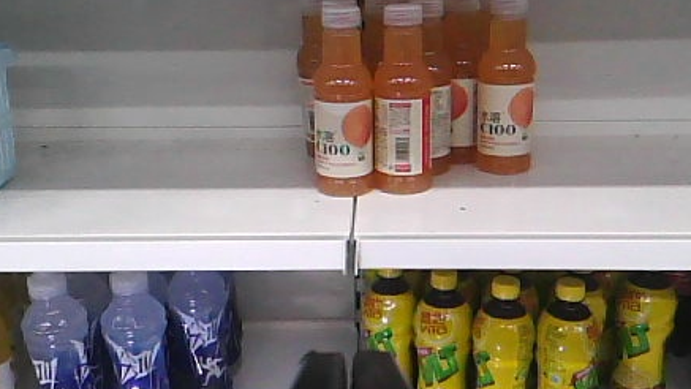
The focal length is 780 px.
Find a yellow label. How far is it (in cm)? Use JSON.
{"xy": [565, 348], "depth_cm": 84.0}
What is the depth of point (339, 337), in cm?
114.5
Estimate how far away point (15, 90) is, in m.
1.063
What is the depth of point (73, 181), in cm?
91.2
